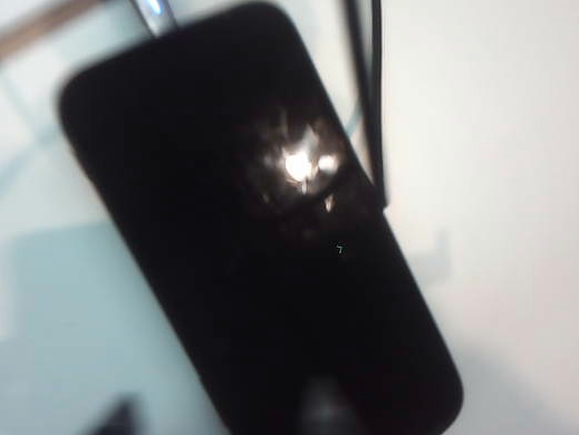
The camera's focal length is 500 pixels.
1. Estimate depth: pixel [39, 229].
14.5 centimetres
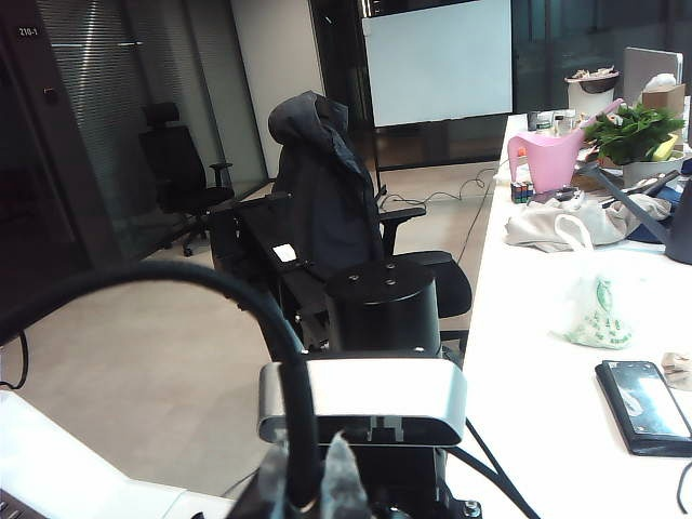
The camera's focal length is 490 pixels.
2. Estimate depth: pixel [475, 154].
489.8 centimetres
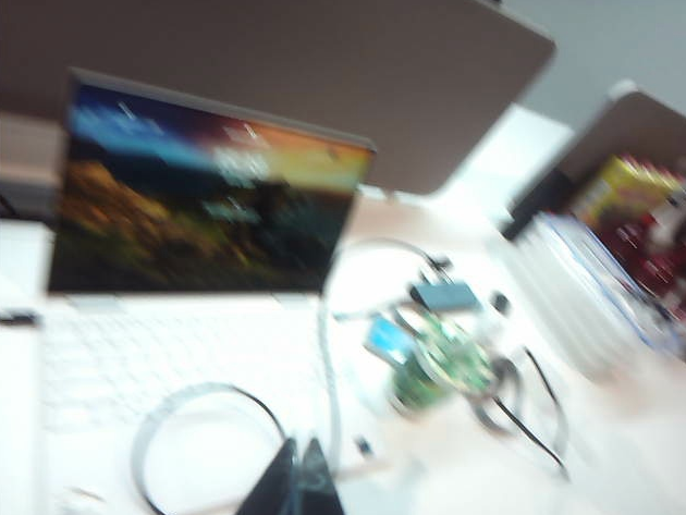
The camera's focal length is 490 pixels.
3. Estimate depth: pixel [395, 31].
60.3 centimetres
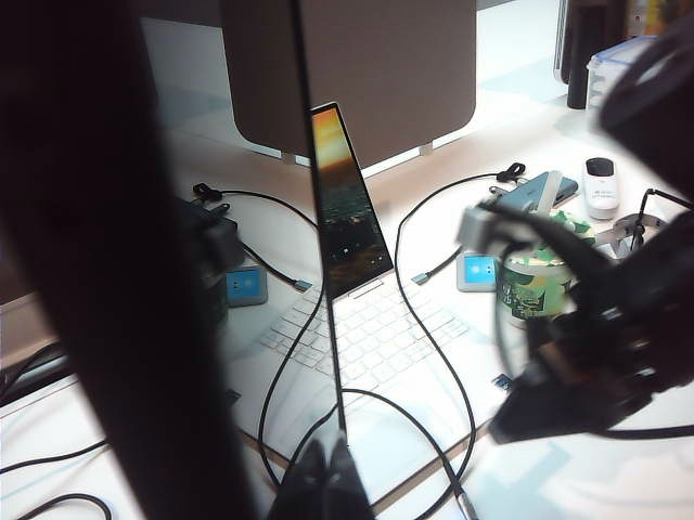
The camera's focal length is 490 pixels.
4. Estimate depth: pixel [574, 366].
24.5 centimetres
